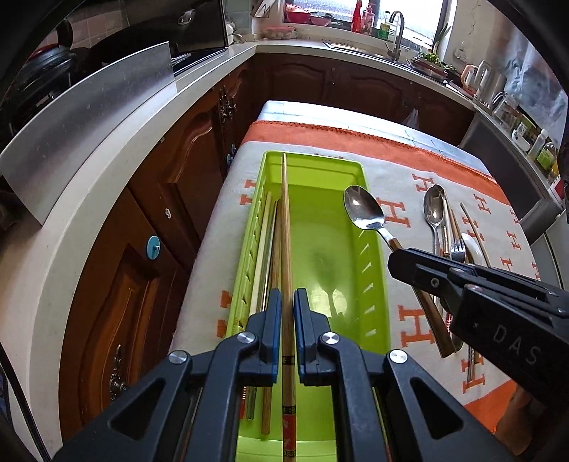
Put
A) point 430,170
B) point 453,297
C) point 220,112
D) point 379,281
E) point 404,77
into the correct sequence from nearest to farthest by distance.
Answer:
1. point 453,297
2. point 379,281
3. point 430,170
4. point 220,112
5. point 404,77

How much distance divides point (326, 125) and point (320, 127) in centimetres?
2.5

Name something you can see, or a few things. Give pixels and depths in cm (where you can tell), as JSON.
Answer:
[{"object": "green plastic tray", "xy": [372, 269], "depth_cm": 18.1}, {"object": "long bamboo chopstick", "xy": [285, 227], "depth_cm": 14.6}, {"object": "tap", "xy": [398, 46]}]

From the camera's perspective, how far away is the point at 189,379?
0.061m

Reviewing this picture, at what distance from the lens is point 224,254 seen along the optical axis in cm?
21.8

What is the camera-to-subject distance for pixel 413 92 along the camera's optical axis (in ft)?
2.240

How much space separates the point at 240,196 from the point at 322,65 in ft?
2.648

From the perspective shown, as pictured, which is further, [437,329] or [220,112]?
[220,112]

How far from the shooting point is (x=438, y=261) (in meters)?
0.095

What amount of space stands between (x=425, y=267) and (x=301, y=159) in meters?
0.193

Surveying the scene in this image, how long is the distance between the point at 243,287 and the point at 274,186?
5.84 inches

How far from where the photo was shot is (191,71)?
12.99 inches

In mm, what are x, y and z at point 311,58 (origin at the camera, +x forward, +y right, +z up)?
(647, 115, 736)

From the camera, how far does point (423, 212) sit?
27.1 centimetres

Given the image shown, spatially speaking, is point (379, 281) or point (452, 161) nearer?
point (379, 281)

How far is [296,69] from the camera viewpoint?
697mm

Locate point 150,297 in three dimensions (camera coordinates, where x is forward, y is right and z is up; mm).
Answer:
(295, -212, -91)

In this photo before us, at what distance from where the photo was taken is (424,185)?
0.306m
